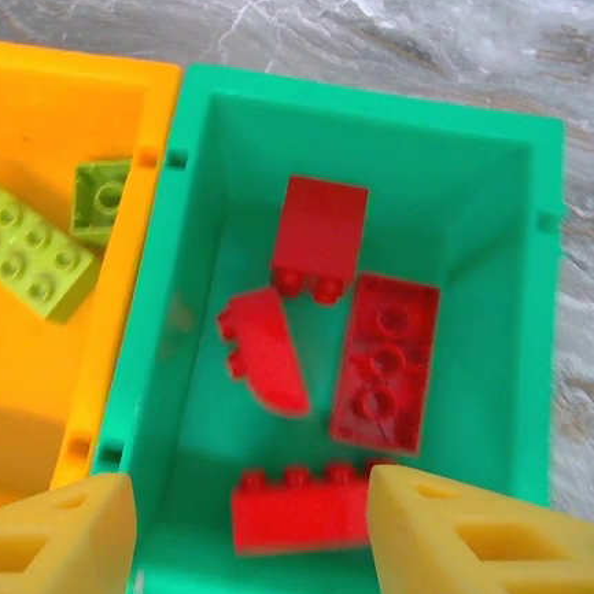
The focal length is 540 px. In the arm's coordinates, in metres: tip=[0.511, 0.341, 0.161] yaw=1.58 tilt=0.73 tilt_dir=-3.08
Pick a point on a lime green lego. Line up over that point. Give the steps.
Lime green lego: at (0, 233)
Spot straight below the gripper: (265, 471)
Error right in the image ~ -0.107 m
Error up in the image ~ 0.096 m
Image right, in the arm's axes = (cos(yaw), sin(yaw)) = (cos(1.58), sin(1.58)) = (-0.009, 1.000)
Image up, in the arm's axes = (-sin(yaw), cos(yaw)) = (-1.000, -0.009)
Move = error right * image right + error up * image up = -0.107 * (-0.009, 1.000) + 0.096 * (-1.000, -0.009) = (-0.095, -0.108) m
Target = tip + move = (0.511, 0.341) + (-0.095, -0.108) = (0.416, 0.233) m
Length of the move = sqrt((-0.095)**2 + (-0.108)**2) = 0.144 m
Already lined up (within 0.02 m)? 0.144 >= 0.02, so no
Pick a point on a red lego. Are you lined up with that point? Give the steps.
Red lego: at (317, 244)
Spot straight below the gripper: (265, 471)
Error right in the image ~ 0.023 m
Error up in the image ~ 0.082 m
Image right, in the arm's axes = (cos(yaw), sin(yaw)) = (cos(1.58), sin(1.58)) = (-0.009, 1.000)
Image up, in the arm's axes = (-sin(yaw), cos(yaw)) = (-1.000, -0.009)
Move = error right * image right + error up * image up = 0.023 * (-0.009, 1.000) + 0.082 * (-1.000, -0.009) = (-0.082, 0.022) m
Target = tip + move = (0.511, 0.341) + (-0.082, 0.022) = (0.429, 0.363) m
Length of the move = sqrt((-0.082)**2 + 0.022**2) = 0.085 m
Lined up (within 0.02 m)? 0.085 >= 0.02, so no
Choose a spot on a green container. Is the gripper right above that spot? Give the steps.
Green container: at (464, 181)
Spot straight below the gripper: (265, 471)
Error right in the image ~ 0.072 m
Error up in the image ~ 0.094 m
Image right, in the arm's axes = (cos(yaw), sin(yaw)) = (cos(1.58), sin(1.58)) = (-0.009, 1.000)
Image up, in the arm's axes = (-sin(yaw), cos(yaw)) = (-1.000, -0.009)
Move = error right * image right + error up * image up = 0.072 * (-0.009, 1.000) + 0.094 * (-1.000, -0.009) = (-0.095, 0.071) m
Target = tip + move = (0.511, 0.341) + (-0.095, 0.071) = (0.416, 0.412) m
Length of the move = sqrt((-0.095)**2 + 0.071**2) = 0.119 m
Lined up (within 0.02 m)? 0.119 >= 0.02, so no
